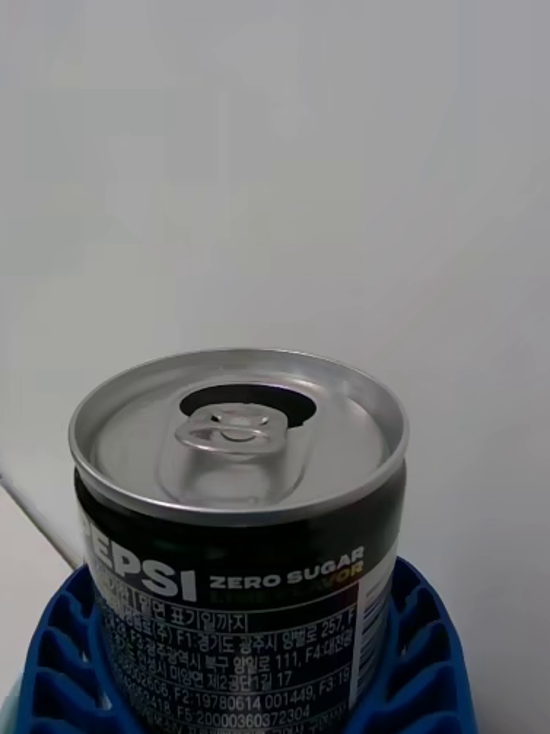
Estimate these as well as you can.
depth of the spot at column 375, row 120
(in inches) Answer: 7.8 in.
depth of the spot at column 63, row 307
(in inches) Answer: 17.2 in.
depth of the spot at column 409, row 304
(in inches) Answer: 8.2 in.
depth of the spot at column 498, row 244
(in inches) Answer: 7.0 in.
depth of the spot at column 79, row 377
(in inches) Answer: 17.8 in.
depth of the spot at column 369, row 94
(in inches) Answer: 7.7 in.
